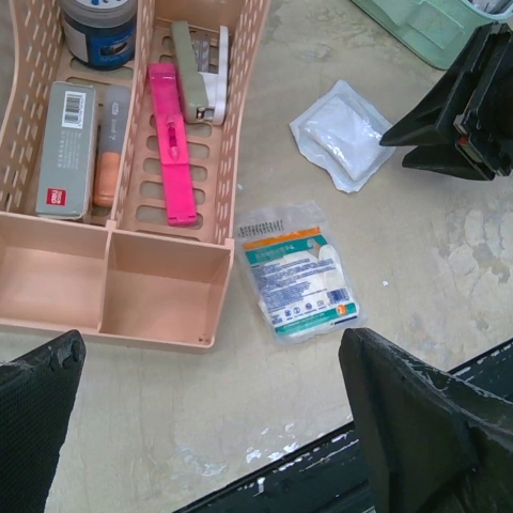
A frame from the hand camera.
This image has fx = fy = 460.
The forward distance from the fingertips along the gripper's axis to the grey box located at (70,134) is 22 centimeters.
